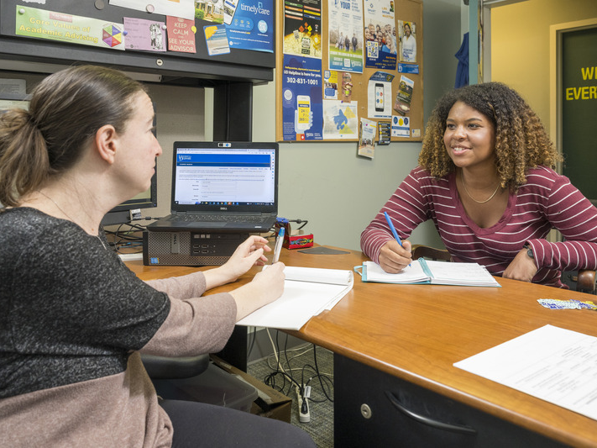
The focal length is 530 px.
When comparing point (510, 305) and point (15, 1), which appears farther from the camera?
point (15, 1)

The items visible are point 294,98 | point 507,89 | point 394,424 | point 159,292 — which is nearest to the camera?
point 159,292

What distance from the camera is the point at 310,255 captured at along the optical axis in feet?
5.78

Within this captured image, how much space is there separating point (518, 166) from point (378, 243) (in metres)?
0.49

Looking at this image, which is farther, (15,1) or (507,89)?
(507,89)

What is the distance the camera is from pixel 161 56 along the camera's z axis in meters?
1.71

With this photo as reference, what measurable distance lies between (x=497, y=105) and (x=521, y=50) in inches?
116

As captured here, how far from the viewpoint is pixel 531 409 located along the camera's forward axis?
0.67 meters

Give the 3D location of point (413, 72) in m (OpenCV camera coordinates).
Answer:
(0.69, -0.91, 3.17)

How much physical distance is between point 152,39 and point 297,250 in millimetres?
842

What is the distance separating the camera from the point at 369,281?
1365mm

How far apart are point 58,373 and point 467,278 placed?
0.98 metres

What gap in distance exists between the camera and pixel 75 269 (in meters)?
0.72

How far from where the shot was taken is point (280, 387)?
238 centimetres

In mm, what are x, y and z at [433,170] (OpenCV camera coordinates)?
(460, -183, 1794)

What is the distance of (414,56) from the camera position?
3.17 m

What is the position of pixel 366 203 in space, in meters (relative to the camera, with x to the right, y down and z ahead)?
(0.39, -0.12, 3.05)

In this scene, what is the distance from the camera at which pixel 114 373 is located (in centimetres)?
78

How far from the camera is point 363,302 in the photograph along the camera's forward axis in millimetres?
1176

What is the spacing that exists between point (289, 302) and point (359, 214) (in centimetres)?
192

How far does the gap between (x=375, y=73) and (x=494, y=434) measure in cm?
236

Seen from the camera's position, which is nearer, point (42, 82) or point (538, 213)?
point (42, 82)

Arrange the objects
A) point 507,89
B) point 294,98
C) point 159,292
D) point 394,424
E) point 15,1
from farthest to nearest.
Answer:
point 294,98, point 507,89, point 15,1, point 394,424, point 159,292
